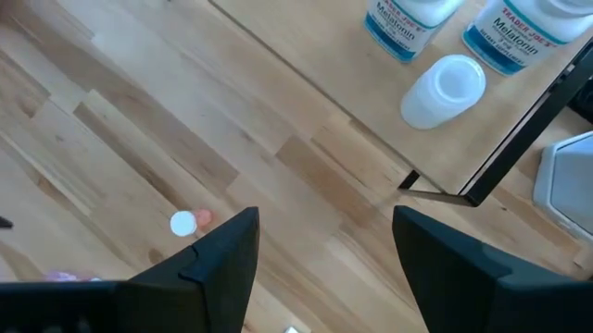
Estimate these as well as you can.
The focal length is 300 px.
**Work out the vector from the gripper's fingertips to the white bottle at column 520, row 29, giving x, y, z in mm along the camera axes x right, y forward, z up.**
[119, 67, 101]

